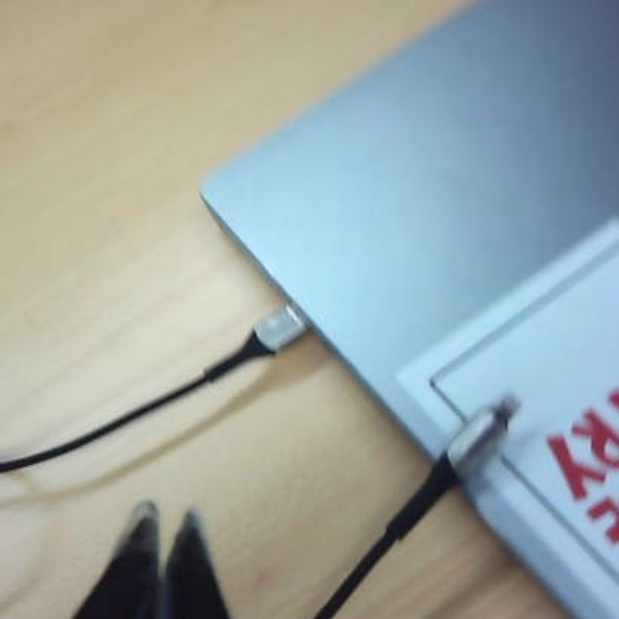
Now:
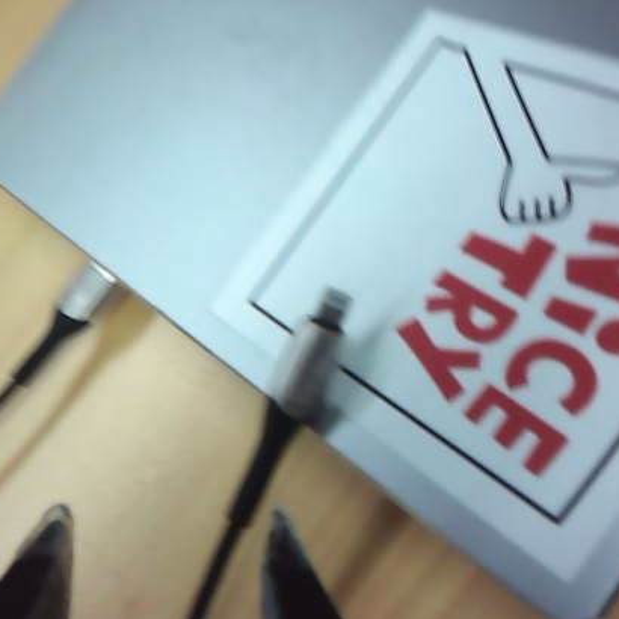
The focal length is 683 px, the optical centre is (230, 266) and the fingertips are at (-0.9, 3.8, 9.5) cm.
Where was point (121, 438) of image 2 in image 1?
[277, 448]
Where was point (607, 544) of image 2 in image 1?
out of view
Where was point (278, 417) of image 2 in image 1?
[445, 474]
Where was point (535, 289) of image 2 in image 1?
out of view
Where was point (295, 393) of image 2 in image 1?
[464, 461]
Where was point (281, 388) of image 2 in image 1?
[458, 455]
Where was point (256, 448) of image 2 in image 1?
[417, 490]
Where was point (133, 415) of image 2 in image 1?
[291, 434]
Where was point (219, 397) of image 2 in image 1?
[368, 441]
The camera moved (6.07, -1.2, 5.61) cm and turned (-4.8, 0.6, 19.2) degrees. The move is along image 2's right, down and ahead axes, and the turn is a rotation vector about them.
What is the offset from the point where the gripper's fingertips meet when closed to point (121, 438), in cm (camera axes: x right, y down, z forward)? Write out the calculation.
Same point in image 1: (277, 448)
Lens distortion: small
Corrected for the turn = (277, 448) rotated by (4.8, -0.6, -19.2) degrees = (316, 365)
Shift in x = 316 - 121 = 195 px
Pixels from centre = 316 - 230 = 86 px
Depth = (focal length * move right - pixels from centre * move ahead) / shift = (683 * 6.07 - 86 * 5.61) / 195 = (4145.81 - 482.46) / 195 = 3663.35 / 195 = 18.8 cm
Right of the camera = (x - centre x) * depth / focal length = (121 - 230) * 18.8 / 683 = -3.0 cm
Down from the camera = (y - centre y) * depth / focal length = (438 - 266) * 18.8 / 683 = 4.7 cm
From the fingertips = (right, down, depth) - fingertips = (-3.0, 4.7, 18.8) - (-0.9, 3.8, 9.5) = (-2.1, 0.9, 9.3) cm
Is that point where the fingertips would close? no
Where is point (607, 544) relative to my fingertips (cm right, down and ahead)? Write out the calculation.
Same point in image 1: out of view, so can't triangulate
Estimated depth: about 10.9 cm
Right of the camera = (x - centre x) * depth / focal length = (607 - 230) * 10.9 / 683 = 6.0 cm
Down from the camera = (y - centre y) * depth / focal length = (544 - 266) * 10.9 / 683 = 4.4 cm
From the fingertips = (right, down, depth) - fingertips = (6.0, 4.4, 10.9) - (-0.9, 3.8, 9.5) = (6.9, 0.6, 1.4) cm
Is that point where the fingertips would close? no
